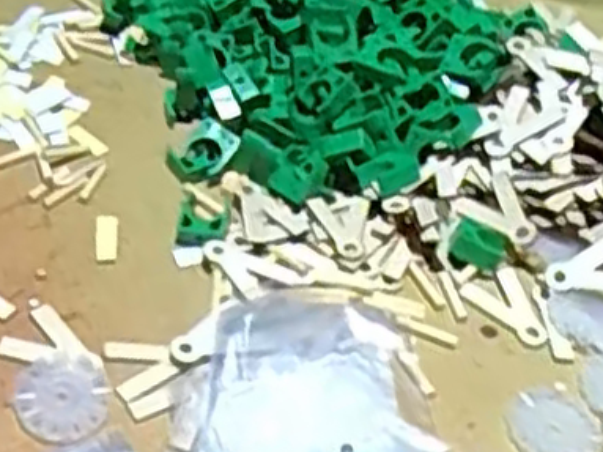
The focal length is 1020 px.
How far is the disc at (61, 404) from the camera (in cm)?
42.6
